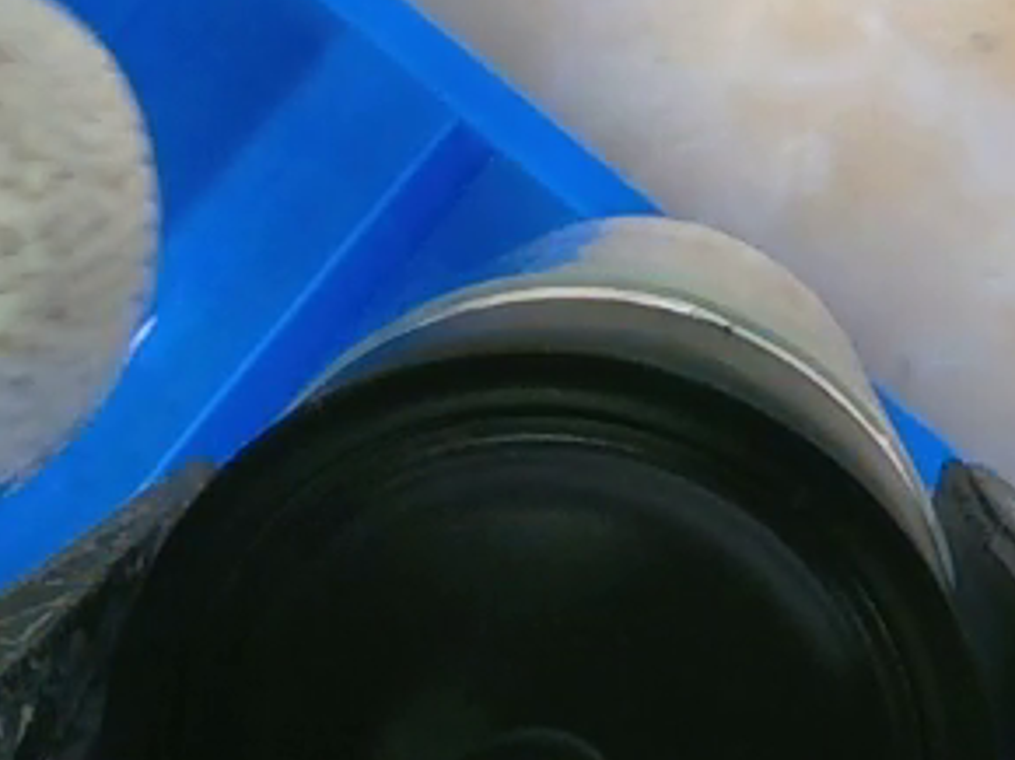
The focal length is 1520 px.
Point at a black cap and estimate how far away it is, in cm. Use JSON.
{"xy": [554, 744], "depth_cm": 10.1}
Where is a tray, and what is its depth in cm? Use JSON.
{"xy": [358, 159], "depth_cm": 36.2}
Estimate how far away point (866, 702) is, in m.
0.101
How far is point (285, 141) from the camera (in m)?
0.362
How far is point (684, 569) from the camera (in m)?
0.101
